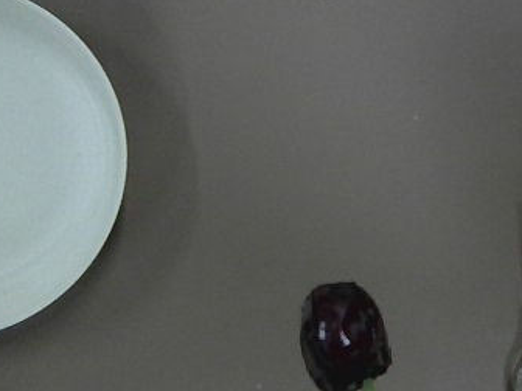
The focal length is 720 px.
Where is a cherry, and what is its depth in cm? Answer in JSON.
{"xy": [342, 332], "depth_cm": 19.9}
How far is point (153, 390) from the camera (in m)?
0.42
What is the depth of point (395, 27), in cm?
44.5
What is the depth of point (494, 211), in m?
0.45
